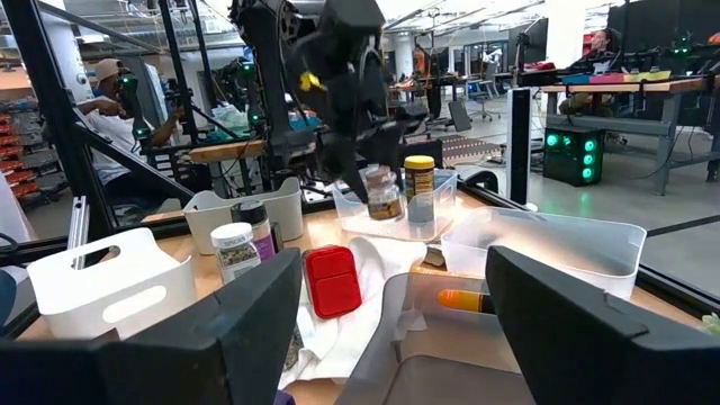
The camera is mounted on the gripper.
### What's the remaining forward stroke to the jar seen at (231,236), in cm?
26.1

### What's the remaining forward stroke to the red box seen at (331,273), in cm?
21.6

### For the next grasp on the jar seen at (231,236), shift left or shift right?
left

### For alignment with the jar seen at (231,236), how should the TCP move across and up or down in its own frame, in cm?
left by 15.1 and down by 11.8

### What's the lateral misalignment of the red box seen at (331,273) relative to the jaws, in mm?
left by 39

